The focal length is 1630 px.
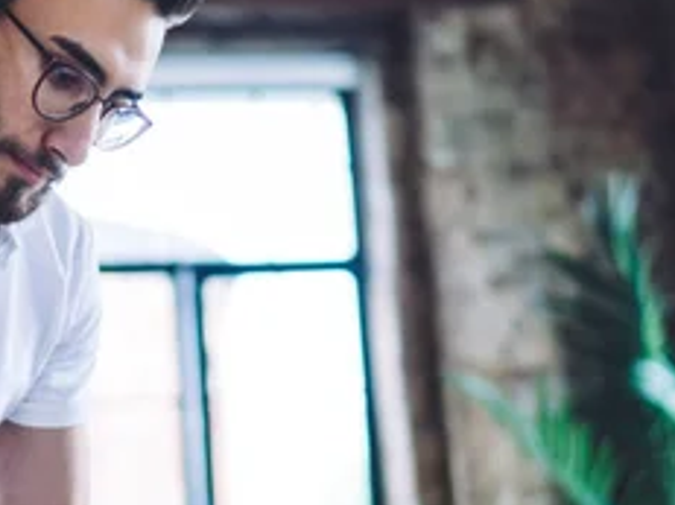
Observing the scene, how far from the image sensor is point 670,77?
524cm

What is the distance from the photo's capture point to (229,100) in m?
5.14

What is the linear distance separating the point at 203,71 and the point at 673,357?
1625 millimetres

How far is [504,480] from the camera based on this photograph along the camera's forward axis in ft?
15.5

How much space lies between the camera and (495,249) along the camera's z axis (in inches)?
193

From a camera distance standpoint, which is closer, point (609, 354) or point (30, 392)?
point (30, 392)

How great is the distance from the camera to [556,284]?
16.1 ft

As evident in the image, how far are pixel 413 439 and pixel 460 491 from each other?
21 cm

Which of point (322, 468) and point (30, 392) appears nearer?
point (30, 392)

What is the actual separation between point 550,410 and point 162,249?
1258 mm

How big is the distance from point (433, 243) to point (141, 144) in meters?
0.96

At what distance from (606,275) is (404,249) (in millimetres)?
658

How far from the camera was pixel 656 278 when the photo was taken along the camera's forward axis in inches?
198

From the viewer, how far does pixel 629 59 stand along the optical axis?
5219 mm

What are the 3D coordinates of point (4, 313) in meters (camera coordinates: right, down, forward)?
(-0.34, 0.06, 1.66)

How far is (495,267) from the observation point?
192 inches

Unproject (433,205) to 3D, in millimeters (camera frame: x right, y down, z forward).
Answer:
(279, -135, 4891)

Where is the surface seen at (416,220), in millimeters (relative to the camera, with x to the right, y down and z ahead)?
(232, -94, 4969)

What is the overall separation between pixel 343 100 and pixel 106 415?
1.27m

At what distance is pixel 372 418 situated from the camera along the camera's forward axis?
16.5 feet

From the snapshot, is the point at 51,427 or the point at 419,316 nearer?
the point at 51,427
